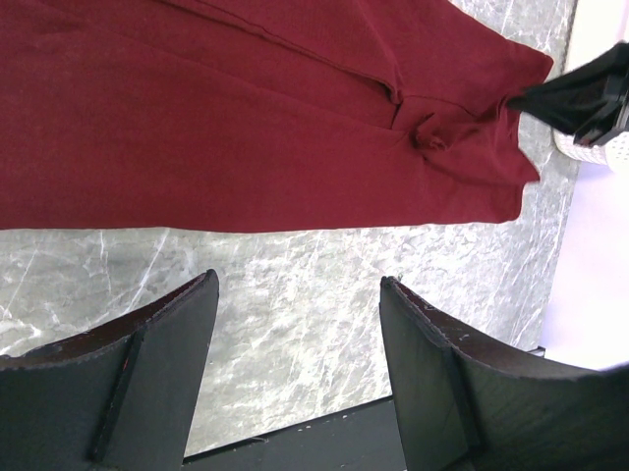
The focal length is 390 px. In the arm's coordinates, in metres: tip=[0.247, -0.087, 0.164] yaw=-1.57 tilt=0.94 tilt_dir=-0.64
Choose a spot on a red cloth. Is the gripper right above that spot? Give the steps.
Red cloth: pixel (208, 115)
Spot straight below the gripper: (164, 231)
Gap right in the image ≈ 0.031 m
Gap up in the image ≈ 0.081 m
Image right, in the arm's axes = (cos(yaw), sin(yaw)) = (cos(-1.57), sin(-1.57)) = (0.001, -1.000)
Image up, in the arm's axes = (-sin(yaw), cos(yaw)) = (1.000, 0.001)
Move = gap right × image right + gap up × image up = 0.031 × (0.001, -1.000) + 0.081 × (1.000, 0.001) = (0.081, -0.031) m
New position = tip + move = (0.247, -0.087) + (0.081, -0.031) = (0.328, -0.118) m
Distance to move = √(0.081² + (-0.031)²) = 0.087 m
Lined up (within 0.02 m)? 0.087 ≥ 0.02, so no
